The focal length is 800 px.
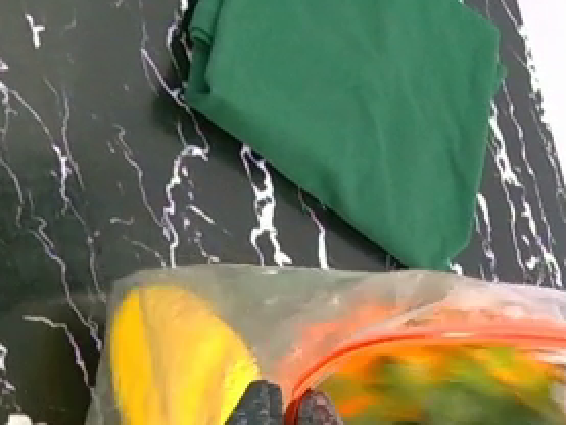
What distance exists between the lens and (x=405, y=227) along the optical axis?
1.797 feet

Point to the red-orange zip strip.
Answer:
(507, 336)

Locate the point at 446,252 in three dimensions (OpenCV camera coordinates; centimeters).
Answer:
(11.9, 3.0, 57.9)

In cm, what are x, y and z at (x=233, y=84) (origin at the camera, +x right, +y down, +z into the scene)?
(-2.7, -7.0, 45.4)

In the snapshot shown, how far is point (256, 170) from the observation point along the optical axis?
49.0 centimetres

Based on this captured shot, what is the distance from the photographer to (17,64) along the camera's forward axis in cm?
39.7

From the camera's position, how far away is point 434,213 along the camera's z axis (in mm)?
575

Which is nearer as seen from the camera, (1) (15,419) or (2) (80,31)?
(1) (15,419)

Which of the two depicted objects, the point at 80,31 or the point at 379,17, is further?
the point at 379,17

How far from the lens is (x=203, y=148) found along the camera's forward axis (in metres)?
0.465

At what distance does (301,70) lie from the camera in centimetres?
50.5

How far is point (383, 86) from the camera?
0.561 m

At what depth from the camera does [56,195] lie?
395 millimetres

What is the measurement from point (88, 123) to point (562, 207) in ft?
1.625

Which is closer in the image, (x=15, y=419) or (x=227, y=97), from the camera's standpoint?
(x=15, y=419)

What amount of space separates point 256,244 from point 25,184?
0.144 m

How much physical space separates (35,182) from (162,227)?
7.3 cm

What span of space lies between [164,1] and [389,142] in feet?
0.584
